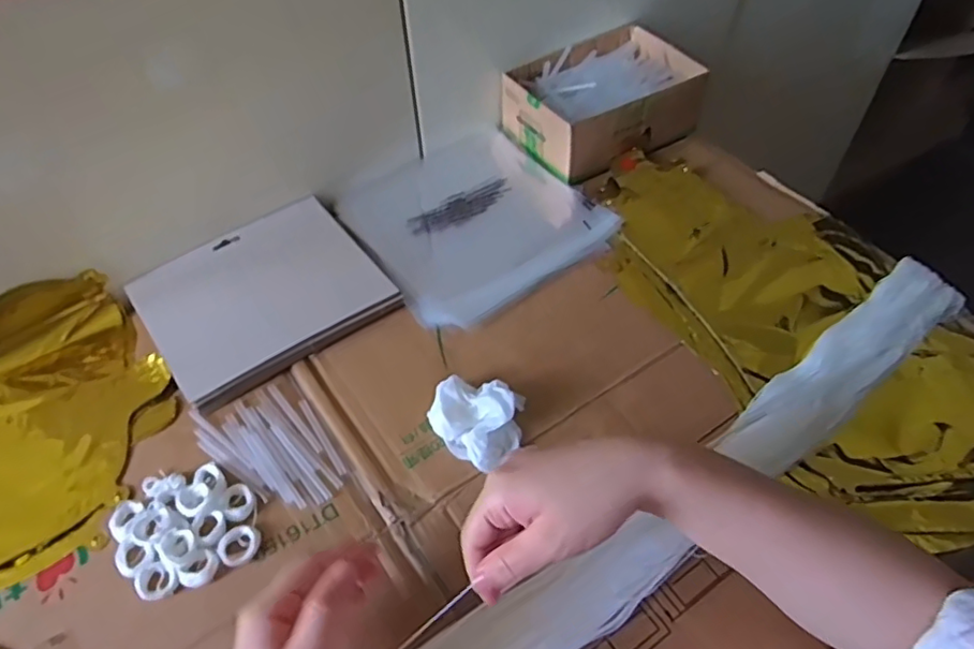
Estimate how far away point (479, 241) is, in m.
0.635
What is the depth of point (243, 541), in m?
0.444
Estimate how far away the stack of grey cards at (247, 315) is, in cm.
56.3
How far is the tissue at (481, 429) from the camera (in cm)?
49.2
